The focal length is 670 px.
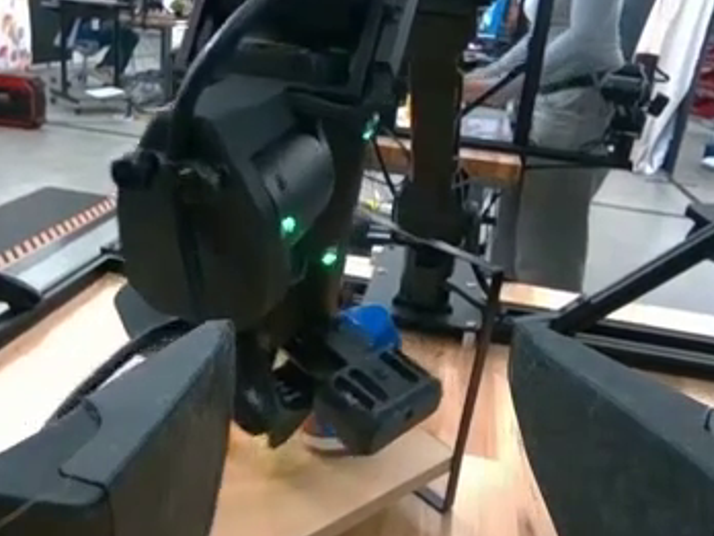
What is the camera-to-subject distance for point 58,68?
206.44 inches

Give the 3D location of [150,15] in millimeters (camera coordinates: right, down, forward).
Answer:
(-1632, -1993, 5072)

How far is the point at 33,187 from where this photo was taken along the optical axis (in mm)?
3549

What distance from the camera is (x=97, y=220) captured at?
126.38 inches

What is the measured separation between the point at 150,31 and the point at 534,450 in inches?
230.58

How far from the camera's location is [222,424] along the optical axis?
0.096 metres

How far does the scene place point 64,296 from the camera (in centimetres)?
67.5

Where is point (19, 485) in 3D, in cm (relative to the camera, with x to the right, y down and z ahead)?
(-2.9, 1.9, 5.7)

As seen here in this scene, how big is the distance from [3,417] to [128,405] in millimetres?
501

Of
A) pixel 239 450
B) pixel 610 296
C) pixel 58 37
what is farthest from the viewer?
pixel 58 37

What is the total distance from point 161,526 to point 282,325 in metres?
0.252

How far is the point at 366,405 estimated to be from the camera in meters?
0.328

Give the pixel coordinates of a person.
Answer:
[567,50]

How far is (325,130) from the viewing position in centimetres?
27.8

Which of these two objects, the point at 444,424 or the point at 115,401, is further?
the point at 444,424

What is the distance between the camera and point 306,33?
0.274 m
